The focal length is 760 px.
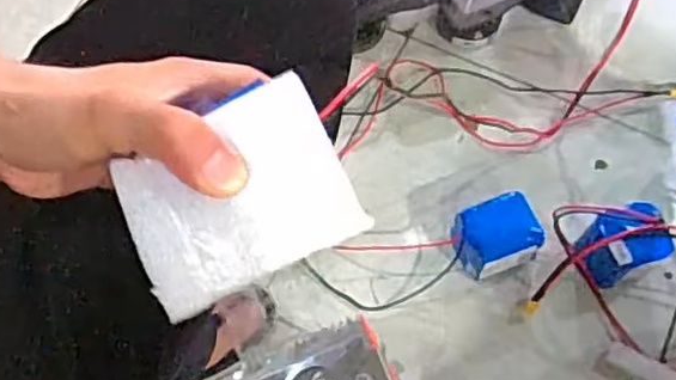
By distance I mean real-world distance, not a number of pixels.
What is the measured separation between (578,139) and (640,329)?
9.03 inches

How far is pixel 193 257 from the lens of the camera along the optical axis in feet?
0.940

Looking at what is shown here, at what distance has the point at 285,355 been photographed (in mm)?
298

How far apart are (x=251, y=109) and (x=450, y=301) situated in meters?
0.571

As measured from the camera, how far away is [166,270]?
0.934ft

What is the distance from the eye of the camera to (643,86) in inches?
37.44

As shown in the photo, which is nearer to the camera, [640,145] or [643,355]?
[643,355]

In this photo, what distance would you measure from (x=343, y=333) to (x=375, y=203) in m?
0.582

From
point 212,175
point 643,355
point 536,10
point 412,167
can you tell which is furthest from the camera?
point 536,10

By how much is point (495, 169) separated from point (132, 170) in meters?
0.672

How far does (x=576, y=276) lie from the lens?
838 mm

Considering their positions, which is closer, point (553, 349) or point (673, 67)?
point (553, 349)

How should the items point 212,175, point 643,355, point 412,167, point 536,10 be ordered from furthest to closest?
point 536,10 → point 412,167 → point 643,355 → point 212,175

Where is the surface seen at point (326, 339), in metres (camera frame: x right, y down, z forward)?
(-0.005, 0.059, 0.297)

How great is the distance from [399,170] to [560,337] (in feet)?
0.837

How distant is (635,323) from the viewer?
82.0 centimetres

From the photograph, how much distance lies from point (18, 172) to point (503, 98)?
710 mm

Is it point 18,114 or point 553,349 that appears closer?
point 18,114

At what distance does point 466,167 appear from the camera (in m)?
0.901

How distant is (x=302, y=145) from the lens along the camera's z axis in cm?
29.3

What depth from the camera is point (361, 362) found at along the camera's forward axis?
290mm

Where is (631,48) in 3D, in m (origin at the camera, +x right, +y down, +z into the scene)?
(0.360, -0.174, 0.959)

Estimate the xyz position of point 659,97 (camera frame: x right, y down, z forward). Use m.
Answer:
(0.384, -0.110, 0.932)
